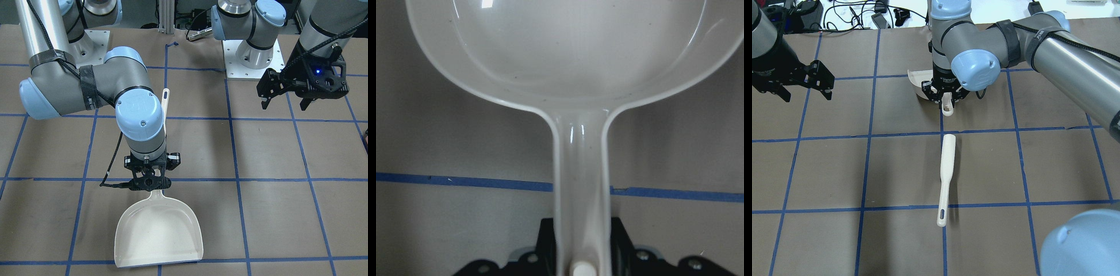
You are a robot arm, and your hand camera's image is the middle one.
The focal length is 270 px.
How far from the handle seen at x=580, y=189 is the spot at pixel x=474, y=16?
A) 16.0 centimetres B) 25.8 centimetres
A
Identify the one closer to the camera: the handle seen at x=580, y=189 or the spot at pixel x=474, y=16.
A) the spot at pixel x=474, y=16 B) the handle seen at x=580, y=189
B
In this picture, how far from the camera is the spot at pixel x=580, y=205?
A) 48.5 centimetres B) 14.2 centimetres C) 7.7 centimetres D) 26.3 centimetres
B
Please tell me the depth of the spot at pixel x=553, y=237 as seen from the camera.
A) 25.6 centimetres B) 7.8 centimetres C) 14.1 centimetres
C
Looking at this photo, is the spot at pixel x=603, y=60 or the spot at pixel x=437, y=72 farther from where the picture was taken?
A) the spot at pixel x=603, y=60 B) the spot at pixel x=437, y=72
B
Which one is closer to the lens, the spot at pixel x=377, y=232 or the spot at pixel x=455, y=10, in this image?
A) the spot at pixel x=377, y=232 B) the spot at pixel x=455, y=10
B
Can you estimate how far the spot at pixel x=377, y=232 is from the spot at pixel x=553, y=237?
A) 26.4 centimetres B) 44.6 centimetres C) 75.3 centimetres
A
